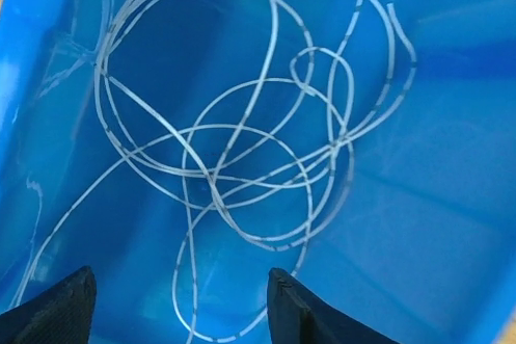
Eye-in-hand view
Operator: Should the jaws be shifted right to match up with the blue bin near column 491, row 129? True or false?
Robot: true
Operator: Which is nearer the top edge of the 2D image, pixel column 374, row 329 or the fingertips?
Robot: the fingertips
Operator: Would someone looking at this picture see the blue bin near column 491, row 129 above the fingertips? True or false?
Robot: true
